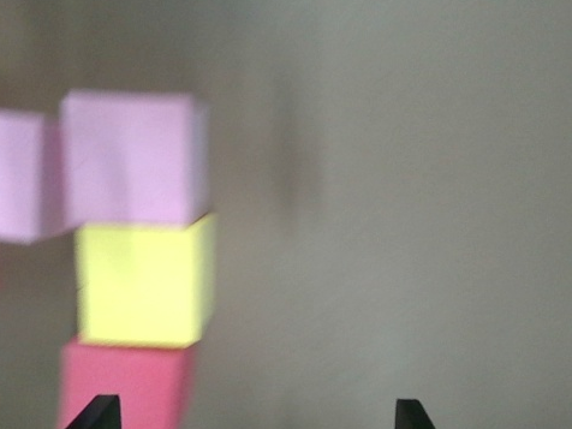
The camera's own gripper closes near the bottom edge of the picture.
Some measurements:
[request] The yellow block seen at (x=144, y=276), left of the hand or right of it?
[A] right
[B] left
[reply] [B]
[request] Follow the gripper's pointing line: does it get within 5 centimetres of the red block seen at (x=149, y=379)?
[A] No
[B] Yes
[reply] [A]
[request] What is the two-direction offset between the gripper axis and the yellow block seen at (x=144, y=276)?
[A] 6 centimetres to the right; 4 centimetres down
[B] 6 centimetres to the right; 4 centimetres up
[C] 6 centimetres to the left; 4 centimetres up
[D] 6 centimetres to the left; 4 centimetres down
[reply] [C]
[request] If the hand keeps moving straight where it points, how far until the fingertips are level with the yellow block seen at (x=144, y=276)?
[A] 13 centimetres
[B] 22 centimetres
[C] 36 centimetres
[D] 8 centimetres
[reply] [D]
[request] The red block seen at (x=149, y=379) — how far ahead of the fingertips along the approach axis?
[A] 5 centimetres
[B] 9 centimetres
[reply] [B]
